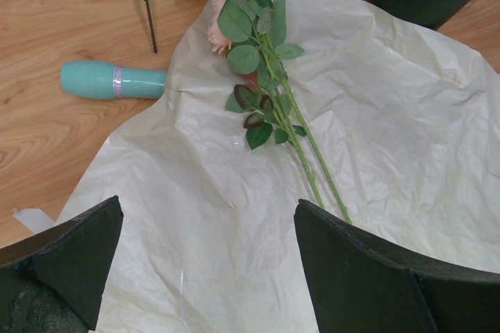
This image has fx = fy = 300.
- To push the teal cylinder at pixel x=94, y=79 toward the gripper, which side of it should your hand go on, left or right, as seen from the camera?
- Left
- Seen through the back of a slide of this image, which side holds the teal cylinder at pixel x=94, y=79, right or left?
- Right
